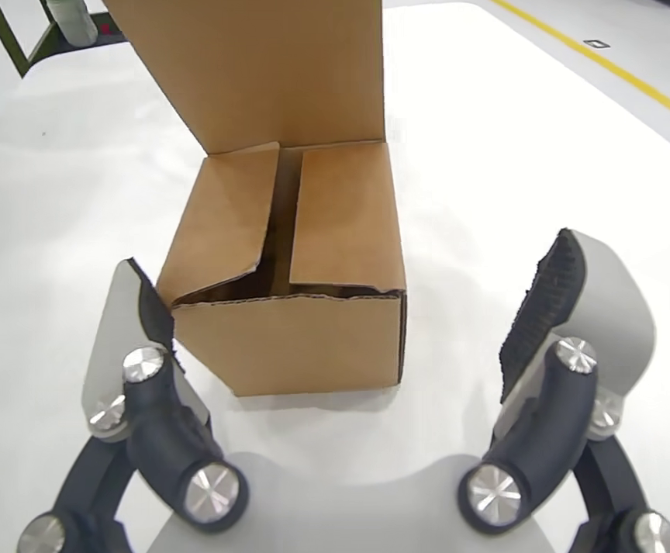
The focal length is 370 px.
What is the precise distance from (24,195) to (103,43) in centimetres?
88.5

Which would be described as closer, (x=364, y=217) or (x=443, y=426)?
(x=364, y=217)

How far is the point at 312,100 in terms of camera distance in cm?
13.7

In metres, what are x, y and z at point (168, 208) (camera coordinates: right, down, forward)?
(-0.118, -0.048, 0.267)

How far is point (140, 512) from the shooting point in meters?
0.159

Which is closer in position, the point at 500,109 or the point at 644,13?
the point at 500,109

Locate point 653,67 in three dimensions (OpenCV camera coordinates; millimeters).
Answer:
(1943, -1267, 1893)

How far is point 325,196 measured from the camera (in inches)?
5.17

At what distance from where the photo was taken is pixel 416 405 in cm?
17.3

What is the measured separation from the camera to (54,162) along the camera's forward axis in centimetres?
31.2

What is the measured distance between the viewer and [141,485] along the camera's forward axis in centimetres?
16.5

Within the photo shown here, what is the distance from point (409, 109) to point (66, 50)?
1006 mm

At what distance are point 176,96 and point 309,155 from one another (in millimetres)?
53

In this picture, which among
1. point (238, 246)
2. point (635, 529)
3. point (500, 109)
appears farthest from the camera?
point (500, 109)

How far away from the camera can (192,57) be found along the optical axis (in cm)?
12.3

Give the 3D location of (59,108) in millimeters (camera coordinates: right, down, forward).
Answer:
(-279, -168, 369)

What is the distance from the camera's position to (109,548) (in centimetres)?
7.2

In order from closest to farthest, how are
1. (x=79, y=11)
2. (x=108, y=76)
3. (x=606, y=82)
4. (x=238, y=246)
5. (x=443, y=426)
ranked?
(x=238, y=246), (x=443, y=426), (x=108, y=76), (x=79, y=11), (x=606, y=82)

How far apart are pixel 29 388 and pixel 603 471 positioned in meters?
0.243

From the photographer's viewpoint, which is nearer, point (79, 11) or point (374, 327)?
point (374, 327)

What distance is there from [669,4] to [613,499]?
15.316ft

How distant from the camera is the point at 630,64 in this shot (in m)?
1.915

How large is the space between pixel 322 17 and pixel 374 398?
6.13 inches
